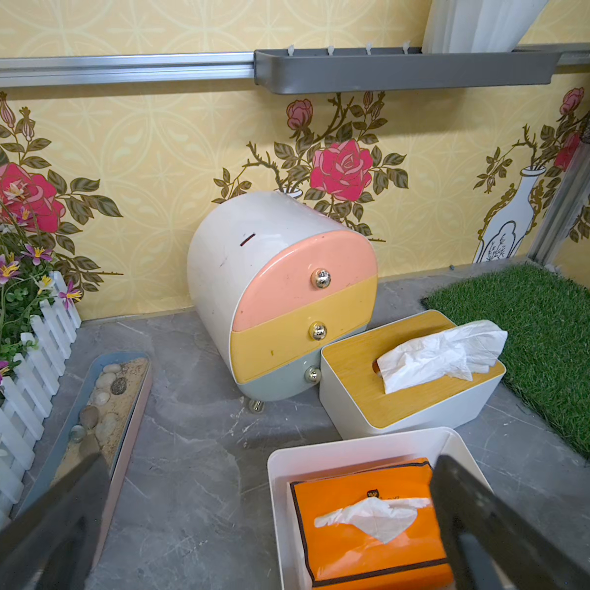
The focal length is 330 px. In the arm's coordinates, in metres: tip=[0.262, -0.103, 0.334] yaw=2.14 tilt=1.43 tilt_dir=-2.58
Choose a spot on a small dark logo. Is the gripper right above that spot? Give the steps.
Small dark logo: at (371, 493)
Spot straight below the gripper: below the image
Error right in the image ≈ 0.104 m
Error up in the image ≈ 0.100 m
Image right, in the arm's axes = (cos(yaw), sin(yaw)) = (cos(2.14), sin(2.14)) = (-0.539, 0.842)
Image up, in the arm's axes = (-sin(yaw), cos(yaw)) = (-0.842, -0.539)
Move = error right × image right + error up × image up = 0.104 × (-0.539, 0.842) + 0.100 × (-0.842, -0.539) = (-0.140, 0.034) m
Goal = tip + move = (0.262, -0.103) + (-0.140, 0.034) = (0.122, -0.069) m
Distance to move = √((-0.140)² + 0.034²) = 0.144 m
Lined up (within 0.02 m)? 0.144 ≥ 0.02, so no
